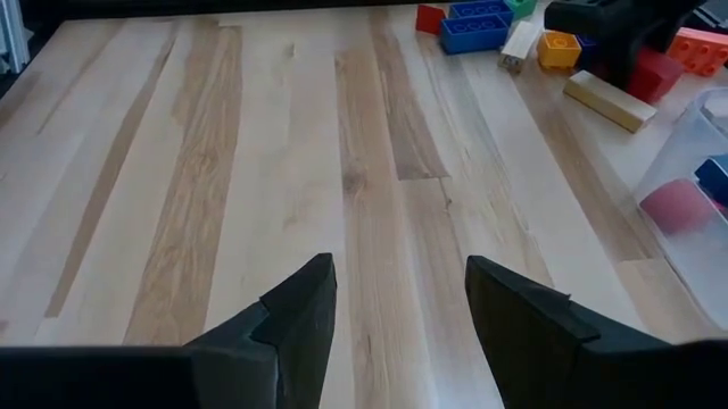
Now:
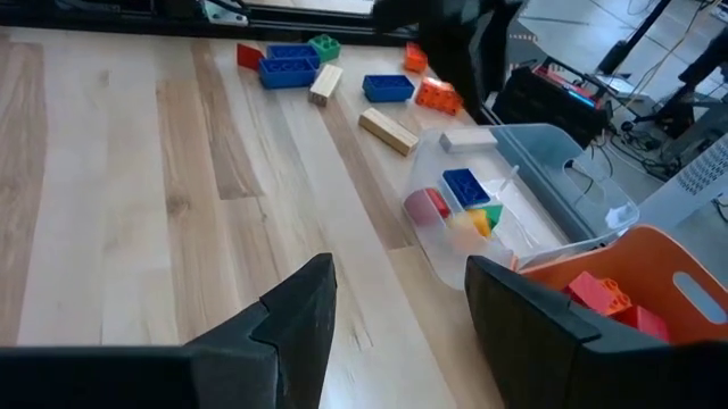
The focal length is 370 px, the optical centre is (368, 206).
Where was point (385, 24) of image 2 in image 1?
moved
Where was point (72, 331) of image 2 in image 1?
hidden
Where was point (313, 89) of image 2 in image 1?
[505, 51]
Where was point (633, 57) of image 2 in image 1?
out of view
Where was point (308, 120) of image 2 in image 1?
[499, 89]
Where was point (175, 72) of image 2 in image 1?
[353, 42]
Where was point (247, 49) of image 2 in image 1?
[428, 9]
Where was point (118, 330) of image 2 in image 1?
hidden
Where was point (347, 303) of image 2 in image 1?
hidden
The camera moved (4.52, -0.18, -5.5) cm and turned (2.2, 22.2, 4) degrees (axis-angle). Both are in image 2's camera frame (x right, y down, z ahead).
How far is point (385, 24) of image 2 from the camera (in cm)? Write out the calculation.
Match in image 1: it moved, so can't triangulate
Estimated depth ≈ 23.8 cm
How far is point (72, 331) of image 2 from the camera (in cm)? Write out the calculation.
Match in image 1: hidden, so can't triangulate
Estimated depth ≈ 23.5 cm
